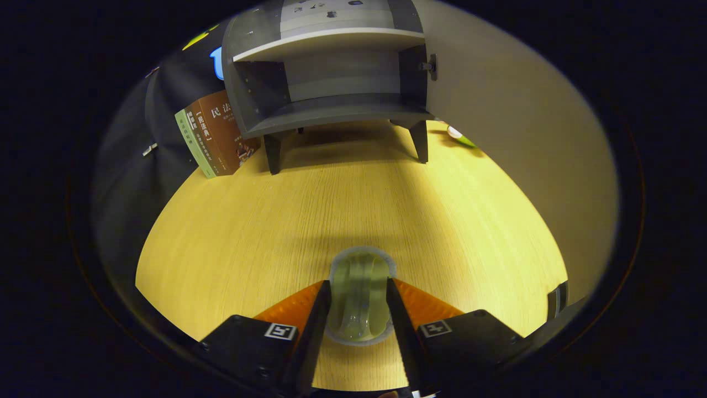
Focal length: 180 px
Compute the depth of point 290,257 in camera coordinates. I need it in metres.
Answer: approximately 0.230 m
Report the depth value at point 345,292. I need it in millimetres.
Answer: approximately 134 mm
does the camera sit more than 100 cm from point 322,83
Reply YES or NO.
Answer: NO
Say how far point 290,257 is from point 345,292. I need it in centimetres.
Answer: approximately 12.7 cm
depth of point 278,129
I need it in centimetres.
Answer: approximately 27.4 cm
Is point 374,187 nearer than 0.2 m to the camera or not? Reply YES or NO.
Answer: NO
